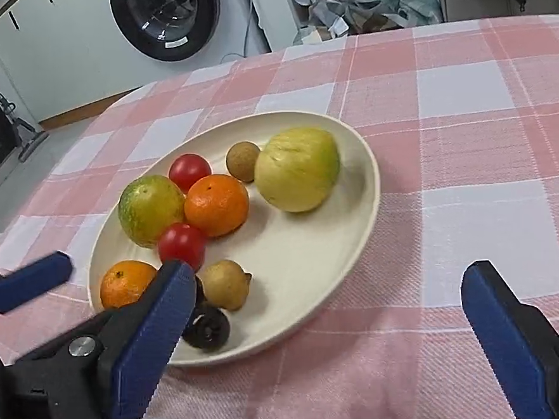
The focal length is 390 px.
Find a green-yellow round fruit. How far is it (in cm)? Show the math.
Location: (298, 163)
Opposite edges: (297, 127), (297, 212)
Span in pixels = 212 − 127 = 85 px
Physical span ≈ 4.9 cm
Depth = focal length × physical span ÷ span in pixels = 390 × 4.9 ÷ 85 = 22.5 cm
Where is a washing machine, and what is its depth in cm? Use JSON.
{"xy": [175, 12], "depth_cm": 143.5}
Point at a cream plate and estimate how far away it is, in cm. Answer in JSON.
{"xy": [298, 258], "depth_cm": 21.1}
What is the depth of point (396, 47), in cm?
38.2
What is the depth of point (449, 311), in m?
0.17
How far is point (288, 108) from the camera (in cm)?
35.0
